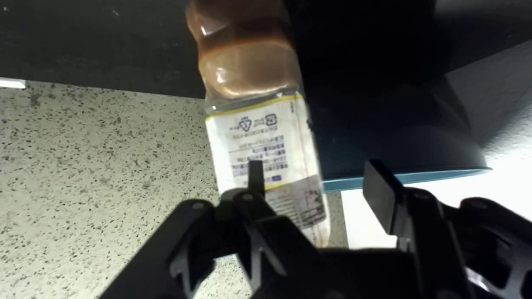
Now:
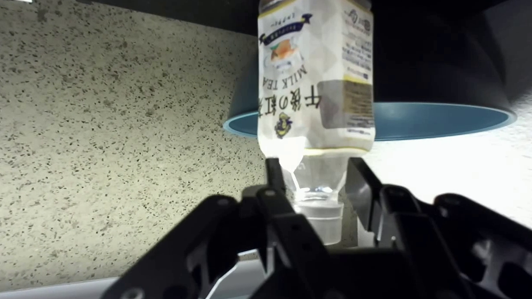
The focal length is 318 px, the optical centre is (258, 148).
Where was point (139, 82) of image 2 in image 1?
[135, 156]
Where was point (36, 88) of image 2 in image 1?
[30, 174]
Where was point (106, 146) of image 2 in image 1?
[104, 225]
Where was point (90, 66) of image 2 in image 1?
[85, 145]
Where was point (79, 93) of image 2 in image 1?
[75, 174]
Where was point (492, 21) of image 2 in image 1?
[452, 81]
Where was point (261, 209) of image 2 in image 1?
on the gripper
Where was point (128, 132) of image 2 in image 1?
[126, 208]
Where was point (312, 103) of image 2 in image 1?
moved
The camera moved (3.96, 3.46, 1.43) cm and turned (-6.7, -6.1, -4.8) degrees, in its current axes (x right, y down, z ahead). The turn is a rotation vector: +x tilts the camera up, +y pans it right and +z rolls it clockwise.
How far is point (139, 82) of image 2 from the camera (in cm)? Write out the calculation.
In image 1: (135, 156)
Lens distortion: small
With the camera's turn undone = (135, 156) rotated by (6.7, 6.1, 4.8) degrees = (173, 110)
Shift in x = 173 - 139 = 34 px
Pixels from centre = 173 - 258 = -85 px
Depth = (focal length * move right - pixels from centre * move ahead) / shift = (318 * 3.96 - (-85) * 1.43) / 34 = (1259.28 - (-121.55)) / 34 = 1380.83 / 34 = 40.6 cm
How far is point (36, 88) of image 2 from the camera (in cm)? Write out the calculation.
In image 1: (30, 174)
Lens distortion: small
With the camera's turn undone = (30, 174) rotated by (6.7, 6.1, 4.8) degrees = (78, 120)
Shift in x = 78 - 36 = 42 px
Pixels from centre = 78 - 258 = -180 px
Depth = (focal length * move right - pixels from centre * move ahead) / shift = (318 * 3.96 - (-180) * 1.43) / 42 = (1259.28 - (-257.4)) / 42 = 1516.68 / 42 = 36.1 cm
